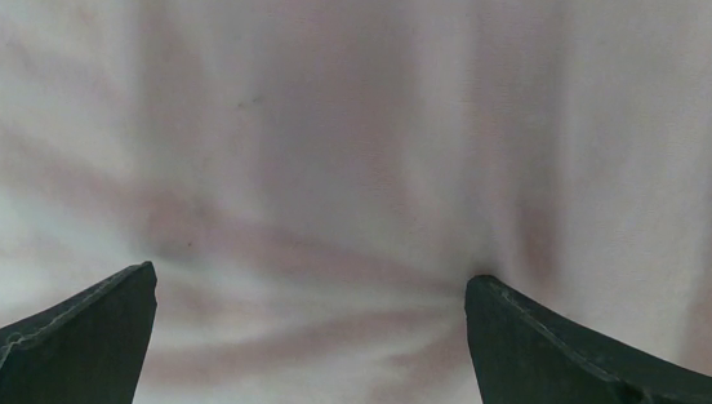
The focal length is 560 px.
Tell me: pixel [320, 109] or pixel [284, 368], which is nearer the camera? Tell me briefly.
Pixel [320, 109], it seems.

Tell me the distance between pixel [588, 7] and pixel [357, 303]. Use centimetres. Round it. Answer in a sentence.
My estimate is 9 centimeters.

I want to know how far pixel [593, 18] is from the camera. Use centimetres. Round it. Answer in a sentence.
That's 13 centimeters.

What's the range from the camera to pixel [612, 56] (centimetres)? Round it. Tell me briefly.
Around 13 centimeters.

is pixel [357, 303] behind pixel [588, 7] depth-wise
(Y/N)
Y

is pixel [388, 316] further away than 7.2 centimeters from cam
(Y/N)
Y

